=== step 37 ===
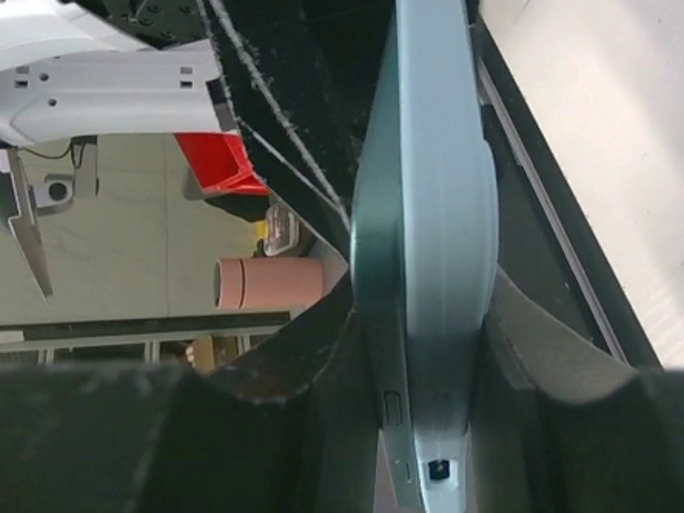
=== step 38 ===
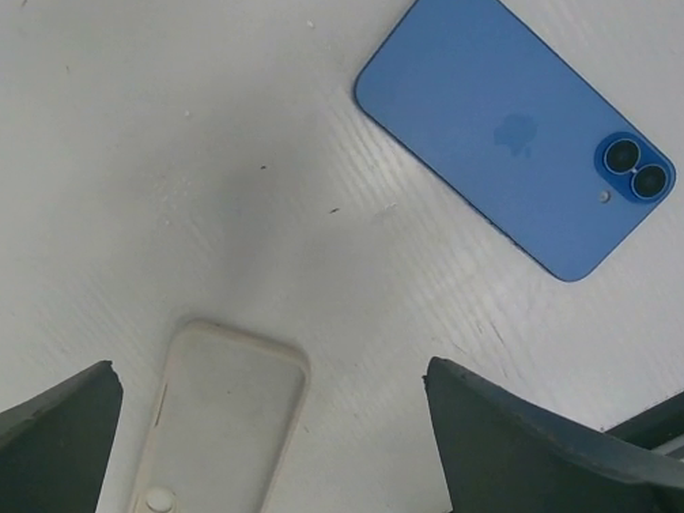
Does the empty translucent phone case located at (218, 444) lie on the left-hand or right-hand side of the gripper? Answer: left
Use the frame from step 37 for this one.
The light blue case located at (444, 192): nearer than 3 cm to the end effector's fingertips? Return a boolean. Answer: false
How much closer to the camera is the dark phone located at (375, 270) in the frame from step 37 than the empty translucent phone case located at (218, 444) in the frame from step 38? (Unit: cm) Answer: 20.9 cm
